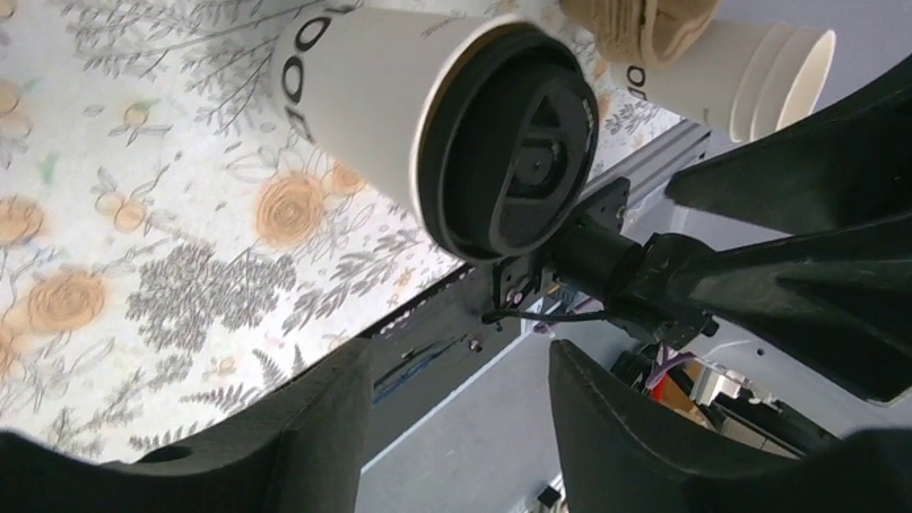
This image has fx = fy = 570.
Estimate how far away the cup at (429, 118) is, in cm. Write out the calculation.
Physical size ≈ 7.6 cm
Edges: (375, 187), (510, 16)
Apparent size = sqrt((510 - 375)^2 + (187 - 16)^2) = 218 px
Distance from the camera = focal length * physical size / apparent size = 570 * 7.6 / 218 = 19.9 cm
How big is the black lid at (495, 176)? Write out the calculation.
Physical size ≈ 8.4 cm
Edges: (460, 257), (556, 41)
Apparent size = sqrt((556 - 460)^2 + (257 - 41)^2) = 236 px
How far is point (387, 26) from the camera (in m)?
0.208
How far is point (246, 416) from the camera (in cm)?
9.0
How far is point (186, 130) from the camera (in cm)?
23.7
